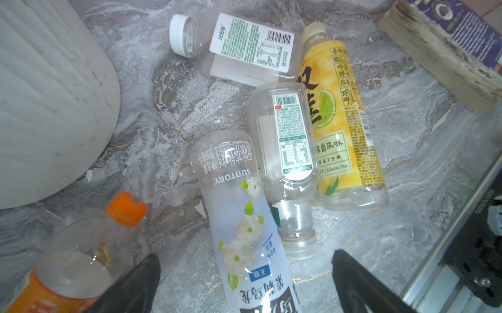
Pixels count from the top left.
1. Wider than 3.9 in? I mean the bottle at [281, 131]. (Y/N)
N
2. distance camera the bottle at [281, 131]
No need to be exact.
The z-distance from the camera to the bottle at [281, 131] is 16 cm.
